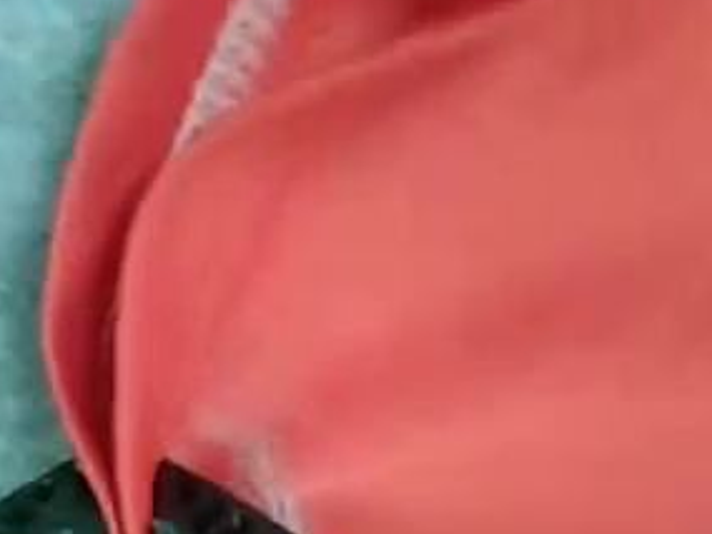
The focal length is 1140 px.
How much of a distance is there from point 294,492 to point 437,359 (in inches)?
0.88

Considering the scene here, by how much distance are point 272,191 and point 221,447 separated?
0.030 m

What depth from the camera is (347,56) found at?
0.117 metres

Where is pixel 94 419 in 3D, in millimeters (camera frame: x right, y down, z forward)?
(-28, 17, 120)

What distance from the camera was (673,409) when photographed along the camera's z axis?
13.1 centimetres

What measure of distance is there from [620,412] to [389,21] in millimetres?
50

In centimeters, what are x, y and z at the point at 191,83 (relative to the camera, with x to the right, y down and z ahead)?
(-1.6, -1.8, 11.5)

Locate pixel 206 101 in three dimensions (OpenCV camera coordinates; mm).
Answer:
(-15, -17, 115)

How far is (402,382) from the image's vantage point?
12.7 cm

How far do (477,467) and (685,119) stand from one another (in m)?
0.043

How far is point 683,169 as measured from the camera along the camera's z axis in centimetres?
12.4

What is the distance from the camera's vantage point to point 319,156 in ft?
0.391

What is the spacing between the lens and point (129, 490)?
0.120 meters

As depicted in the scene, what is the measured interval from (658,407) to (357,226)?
39mm

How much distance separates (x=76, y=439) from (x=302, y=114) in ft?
0.137

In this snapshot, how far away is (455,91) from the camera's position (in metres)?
0.119

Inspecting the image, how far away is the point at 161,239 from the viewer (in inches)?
4.56

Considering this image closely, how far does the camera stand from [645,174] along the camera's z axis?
12.4cm
